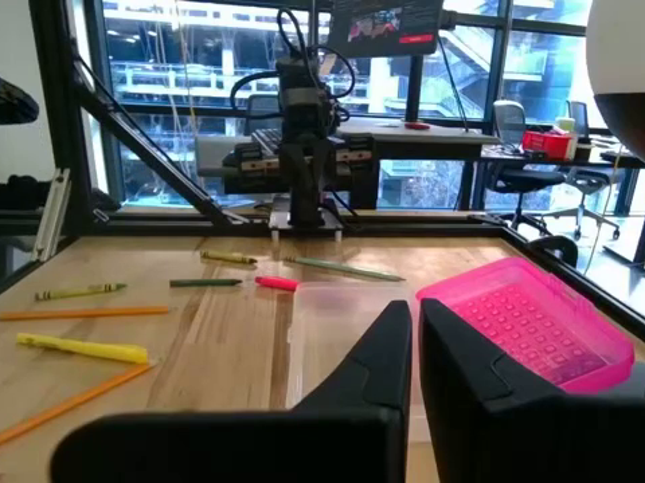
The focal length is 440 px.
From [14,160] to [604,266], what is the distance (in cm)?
431.5

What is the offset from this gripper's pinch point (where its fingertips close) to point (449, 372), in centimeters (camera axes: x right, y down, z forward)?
(-0.2, 0.2, -3.9)

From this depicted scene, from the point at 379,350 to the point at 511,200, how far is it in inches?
148.75

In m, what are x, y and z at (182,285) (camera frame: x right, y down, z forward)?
(-0.176, 0.056, 0.574)

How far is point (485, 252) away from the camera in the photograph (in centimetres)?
71.5

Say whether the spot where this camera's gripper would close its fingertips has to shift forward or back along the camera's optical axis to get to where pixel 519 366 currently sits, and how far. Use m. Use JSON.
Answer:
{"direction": "back", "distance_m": 0.043}

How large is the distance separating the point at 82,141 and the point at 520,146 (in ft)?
8.903

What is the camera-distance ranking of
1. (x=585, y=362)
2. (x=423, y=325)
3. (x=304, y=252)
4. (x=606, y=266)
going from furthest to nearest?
(x=606, y=266) > (x=304, y=252) > (x=585, y=362) > (x=423, y=325)

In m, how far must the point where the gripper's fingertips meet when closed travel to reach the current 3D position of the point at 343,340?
0.353

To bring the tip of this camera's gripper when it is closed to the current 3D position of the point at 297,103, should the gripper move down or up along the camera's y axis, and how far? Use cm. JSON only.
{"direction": "up", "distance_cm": 19.7}

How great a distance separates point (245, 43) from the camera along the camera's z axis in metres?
3.439

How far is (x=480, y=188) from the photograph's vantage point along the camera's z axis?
10.881 ft

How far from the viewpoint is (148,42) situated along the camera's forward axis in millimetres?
3417

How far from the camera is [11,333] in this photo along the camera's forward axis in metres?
0.462

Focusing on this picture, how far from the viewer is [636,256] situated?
3029 millimetres

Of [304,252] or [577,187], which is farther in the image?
[577,187]

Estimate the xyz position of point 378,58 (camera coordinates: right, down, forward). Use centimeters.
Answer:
(16.3, -52.9, 124.3)

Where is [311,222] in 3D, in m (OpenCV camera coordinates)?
(-0.017, -0.034, 0.764)

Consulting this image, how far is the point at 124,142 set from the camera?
70.8 centimetres

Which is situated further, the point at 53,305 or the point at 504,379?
the point at 53,305

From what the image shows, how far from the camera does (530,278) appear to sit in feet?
1.475

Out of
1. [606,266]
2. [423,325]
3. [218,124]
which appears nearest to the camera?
[423,325]

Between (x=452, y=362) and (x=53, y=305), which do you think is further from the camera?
(x=53, y=305)

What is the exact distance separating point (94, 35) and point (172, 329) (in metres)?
3.625

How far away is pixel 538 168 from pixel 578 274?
294.0 cm

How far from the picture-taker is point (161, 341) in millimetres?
451

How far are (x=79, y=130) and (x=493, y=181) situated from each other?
119.04 inches
